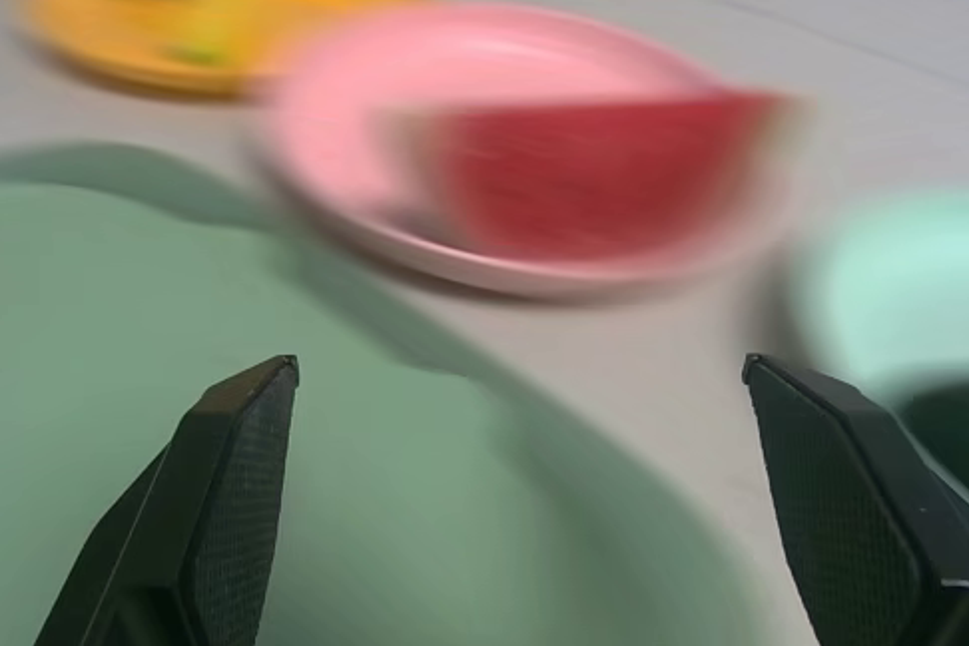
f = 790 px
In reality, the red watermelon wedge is 5 centimetres wide.
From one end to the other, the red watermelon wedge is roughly 11 centimetres.
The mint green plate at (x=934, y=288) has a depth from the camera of 28 centimetres.
